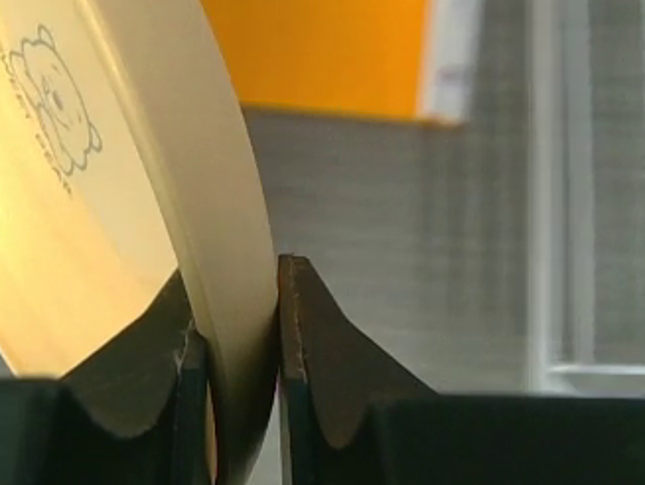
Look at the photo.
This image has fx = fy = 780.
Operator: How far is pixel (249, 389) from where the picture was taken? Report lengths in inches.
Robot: 4.6
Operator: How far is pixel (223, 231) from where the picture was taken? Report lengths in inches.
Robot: 4.1
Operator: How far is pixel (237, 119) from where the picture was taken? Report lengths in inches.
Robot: 4.1
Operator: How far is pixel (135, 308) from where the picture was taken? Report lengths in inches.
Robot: 7.3
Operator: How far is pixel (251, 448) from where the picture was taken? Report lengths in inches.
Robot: 4.8
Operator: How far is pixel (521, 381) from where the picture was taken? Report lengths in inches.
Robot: 12.8
